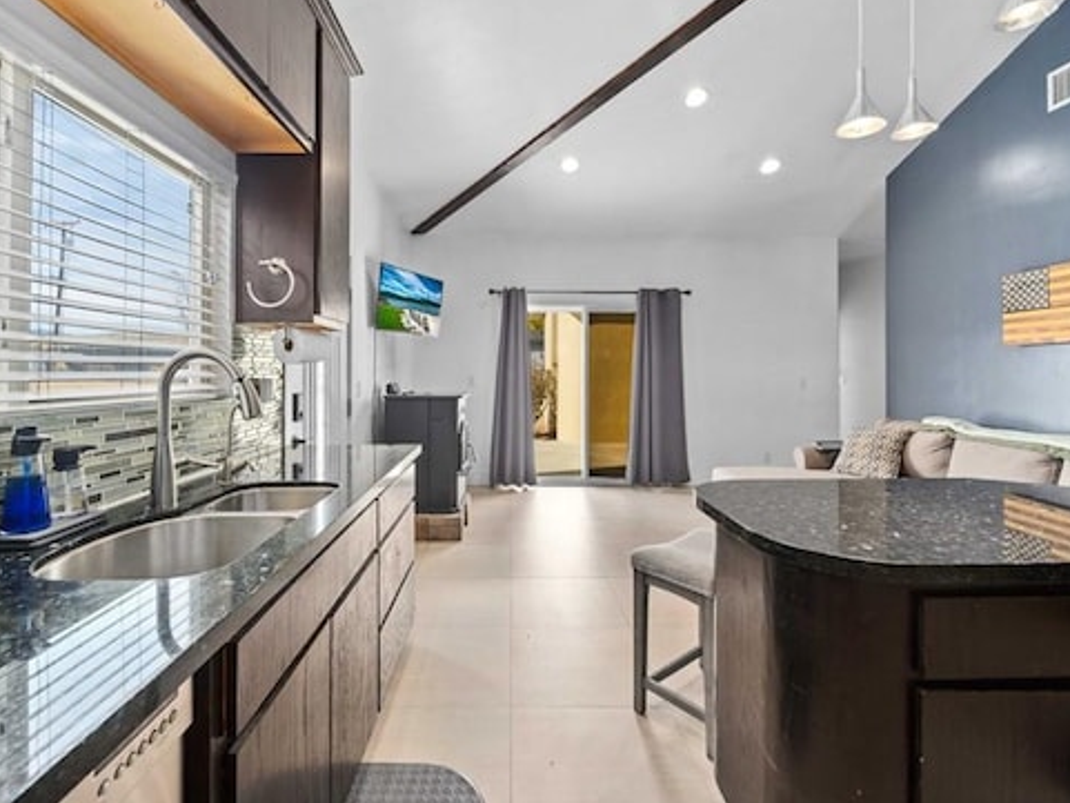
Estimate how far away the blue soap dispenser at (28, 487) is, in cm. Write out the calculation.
Edge pixels: (25, 426), (25, 534)
Actual span: about 20.9 cm
Apparent span = 534 - 426 = 108 px
Focal length: about 620 px
Distance = focal length * actual span / apparent span = 620 * 20.9 / 108 = 120.0 cm
